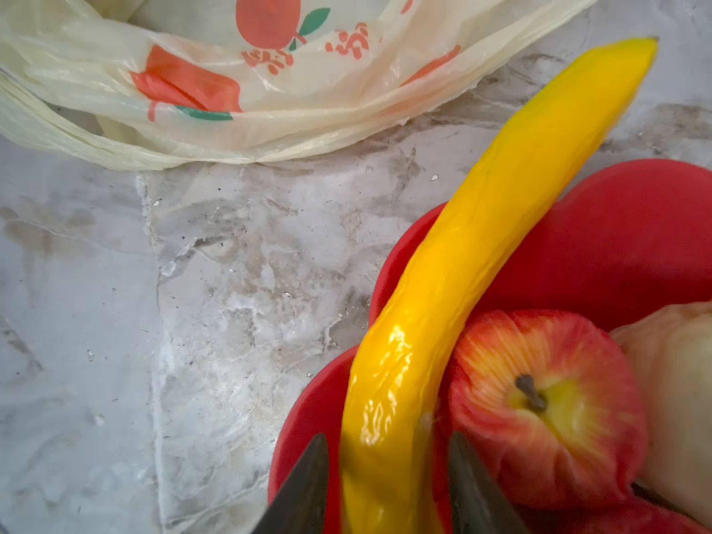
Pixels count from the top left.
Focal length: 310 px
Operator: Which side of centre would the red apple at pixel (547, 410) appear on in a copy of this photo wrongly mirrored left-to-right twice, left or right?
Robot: Right.
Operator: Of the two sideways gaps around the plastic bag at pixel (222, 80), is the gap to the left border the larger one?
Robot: No.
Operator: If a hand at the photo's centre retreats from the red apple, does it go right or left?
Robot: Left.
